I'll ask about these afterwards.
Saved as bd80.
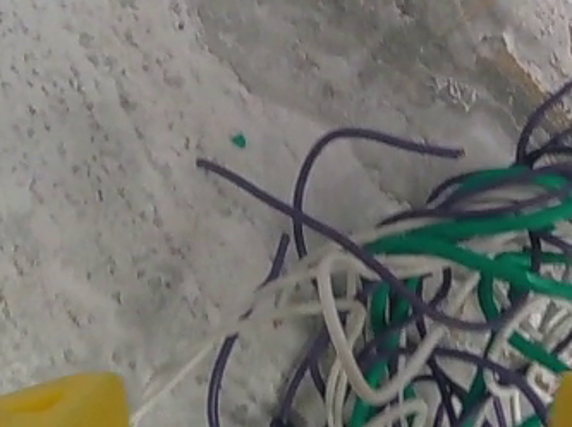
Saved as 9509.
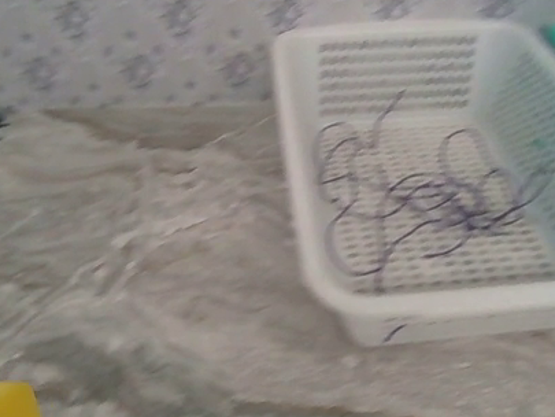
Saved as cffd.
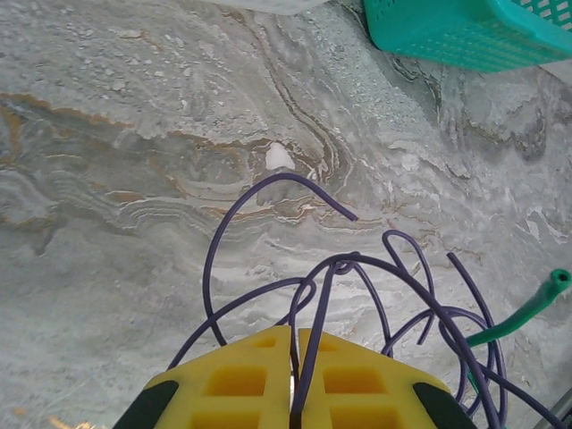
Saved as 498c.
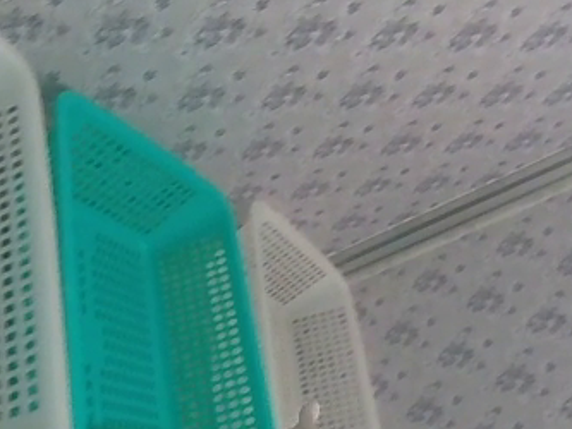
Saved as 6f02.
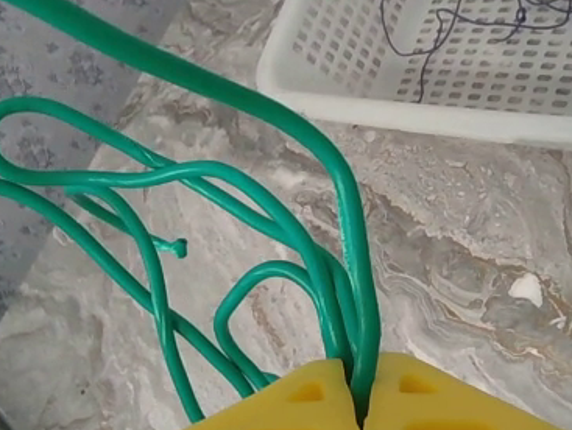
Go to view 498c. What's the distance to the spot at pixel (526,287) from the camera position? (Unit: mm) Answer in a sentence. In camera coordinates, the spot at pixel (526,287) has a depth of 898 millimeters.
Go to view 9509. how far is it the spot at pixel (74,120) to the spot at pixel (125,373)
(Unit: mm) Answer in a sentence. Between the spot at pixel (74,120) and the spot at pixel (125,373), the distance is 344 millimeters.
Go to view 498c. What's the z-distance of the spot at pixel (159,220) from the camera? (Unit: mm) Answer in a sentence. By my estimate, the spot at pixel (159,220) is 759 millimeters from the camera.
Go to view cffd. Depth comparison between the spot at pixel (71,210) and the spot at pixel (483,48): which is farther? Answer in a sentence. Of the pair the spot at pixel (71,210) and the spot at pixel (483,48), the one farther out is the spot at pixel (483,48).
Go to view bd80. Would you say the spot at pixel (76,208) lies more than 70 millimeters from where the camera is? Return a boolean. true
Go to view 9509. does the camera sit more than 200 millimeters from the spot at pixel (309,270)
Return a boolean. true
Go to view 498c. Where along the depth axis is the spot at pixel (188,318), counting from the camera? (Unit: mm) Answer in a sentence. The spot at pixel (188,318) is at a depth of 725 millimeters.
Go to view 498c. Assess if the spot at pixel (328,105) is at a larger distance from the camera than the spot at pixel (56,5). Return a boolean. true
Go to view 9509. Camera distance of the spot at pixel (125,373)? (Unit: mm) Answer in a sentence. The distance from the camera to the spot at pixel (125,373) comes out to 394 millimeters.
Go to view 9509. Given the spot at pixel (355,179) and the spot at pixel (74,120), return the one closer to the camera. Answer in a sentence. Of the spot at pixel (355,179) and the spot at pixel (74,120), nearest the camera position is the spot at pixel (355,179).
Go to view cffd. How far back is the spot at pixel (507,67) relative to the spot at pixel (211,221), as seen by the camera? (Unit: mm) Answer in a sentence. How much farther the spot at pixel (507,67) is than the spot at pixel (211,221) from the camera: 158 millimeters.
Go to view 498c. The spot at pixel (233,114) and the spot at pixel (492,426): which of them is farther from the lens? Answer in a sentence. Of the pair the spot at pixel (233,114) and the spot at pixel (492,426), the one farther out is the spot at pixel (492,426).
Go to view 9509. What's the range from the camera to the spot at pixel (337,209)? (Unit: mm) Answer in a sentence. The estimated depth of the spot at pixel (337,209) from the camera is 495 millimeters.
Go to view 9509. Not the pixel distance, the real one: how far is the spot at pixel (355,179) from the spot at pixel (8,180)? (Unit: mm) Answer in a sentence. The real-world distance between the spot at pixel (355,179) and the spot at pixel (8,180) is approximately 349 millimeters.
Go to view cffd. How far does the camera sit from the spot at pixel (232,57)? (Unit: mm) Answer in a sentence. The spot at pixel (232,57) sits 211 millimeters from the camera.
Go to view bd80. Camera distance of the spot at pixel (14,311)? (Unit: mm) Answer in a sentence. In camera coordinates, the spot at pixel (14,311) has a depth of 135 millimeters.
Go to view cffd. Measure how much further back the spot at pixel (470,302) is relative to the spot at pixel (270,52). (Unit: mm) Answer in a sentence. From the camera, the spot at pixel (470,302) is more distant than the spot at pixel (270,52) by 97 millimeters.
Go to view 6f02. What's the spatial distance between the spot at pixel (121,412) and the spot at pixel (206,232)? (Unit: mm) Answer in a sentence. A string stretched from the spot at pixel (121,412) to the spot at pixel (206,232) would measure 162 millimeters.
